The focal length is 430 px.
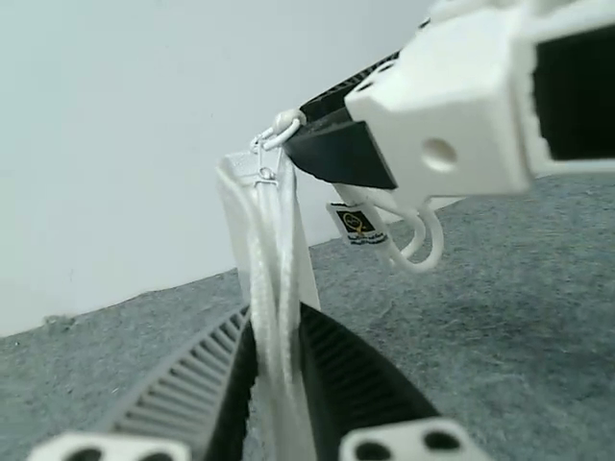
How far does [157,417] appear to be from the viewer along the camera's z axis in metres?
0.083

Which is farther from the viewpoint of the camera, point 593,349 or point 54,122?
point 54,122

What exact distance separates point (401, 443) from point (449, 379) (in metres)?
0.239

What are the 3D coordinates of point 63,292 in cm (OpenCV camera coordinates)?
(-30.0, 7.0, 53.6)

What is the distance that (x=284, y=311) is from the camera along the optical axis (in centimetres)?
12.4

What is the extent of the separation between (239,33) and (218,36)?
0.022 metres

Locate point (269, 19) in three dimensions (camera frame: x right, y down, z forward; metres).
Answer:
(-0.039, -0.221, 0.445)

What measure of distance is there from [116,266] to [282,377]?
47.4cm

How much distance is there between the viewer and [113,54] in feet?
1.391

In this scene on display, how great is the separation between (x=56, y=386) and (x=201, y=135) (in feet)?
0.947

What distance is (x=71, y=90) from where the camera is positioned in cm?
43.2

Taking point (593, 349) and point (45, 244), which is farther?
point (45, 244)

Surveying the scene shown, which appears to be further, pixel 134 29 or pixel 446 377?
pixel 134 29

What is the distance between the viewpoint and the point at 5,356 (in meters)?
0.460

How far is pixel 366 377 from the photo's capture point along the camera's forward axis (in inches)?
3.74

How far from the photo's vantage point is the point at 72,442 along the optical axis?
0.073 metres

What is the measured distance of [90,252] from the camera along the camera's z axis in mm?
519
